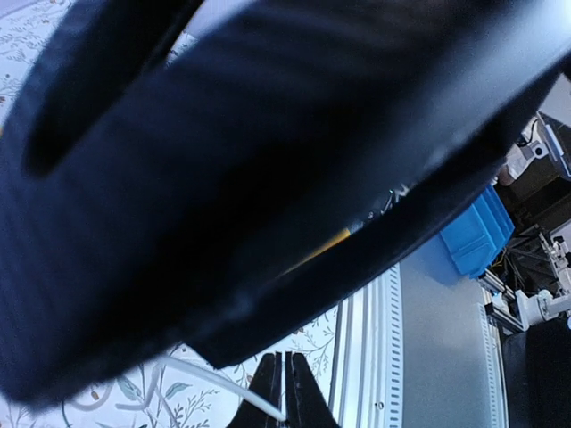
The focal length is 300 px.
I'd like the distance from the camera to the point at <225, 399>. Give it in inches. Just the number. 9.6
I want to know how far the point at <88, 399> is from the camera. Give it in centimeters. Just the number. 18.0
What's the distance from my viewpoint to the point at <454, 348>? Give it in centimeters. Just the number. 47.7
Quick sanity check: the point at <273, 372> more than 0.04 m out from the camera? yes
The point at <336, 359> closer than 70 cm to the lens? yes
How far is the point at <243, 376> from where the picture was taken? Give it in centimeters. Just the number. 26.6
